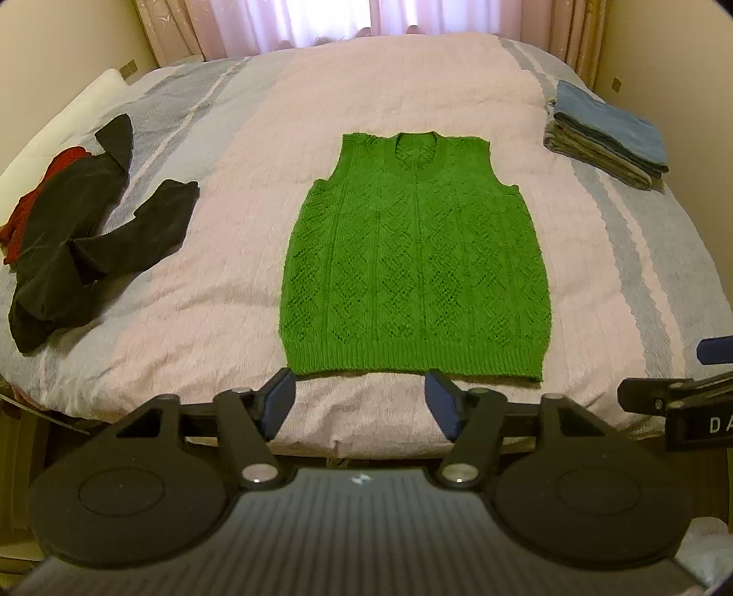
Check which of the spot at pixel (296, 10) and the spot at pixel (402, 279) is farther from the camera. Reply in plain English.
Looks like the spot at pixel (296, 10).
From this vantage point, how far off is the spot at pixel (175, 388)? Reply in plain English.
Around 42.8 centimeters.
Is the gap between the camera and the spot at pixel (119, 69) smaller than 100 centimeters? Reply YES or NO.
NO
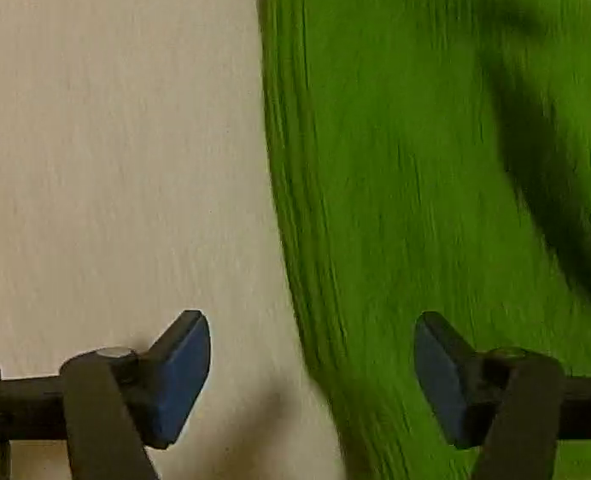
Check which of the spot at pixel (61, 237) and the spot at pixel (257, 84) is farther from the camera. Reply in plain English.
Looks like the spot at pixel (257, 84).
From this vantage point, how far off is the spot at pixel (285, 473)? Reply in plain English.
Around 19.9 centimeters.
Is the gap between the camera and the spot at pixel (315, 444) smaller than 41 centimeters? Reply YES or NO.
YES
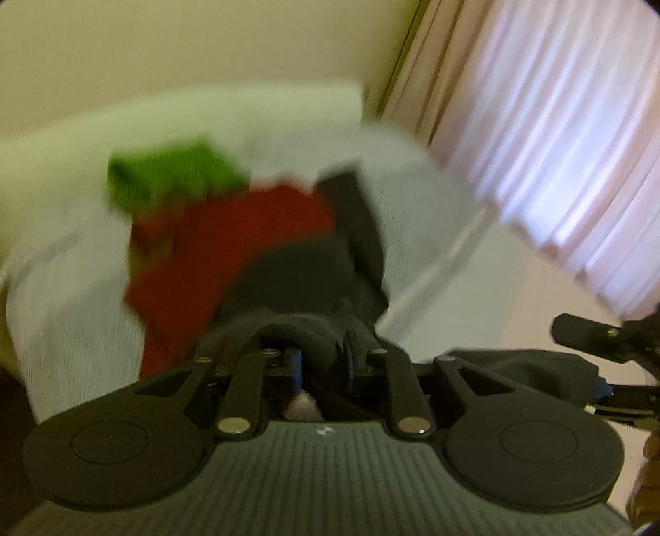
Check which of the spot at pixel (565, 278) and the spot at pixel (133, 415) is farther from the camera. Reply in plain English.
Looks like the spot at pixel (565, 278).
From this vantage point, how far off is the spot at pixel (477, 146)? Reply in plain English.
Around 140.0 centimeters.
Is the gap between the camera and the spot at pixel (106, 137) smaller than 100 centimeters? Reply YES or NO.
YES
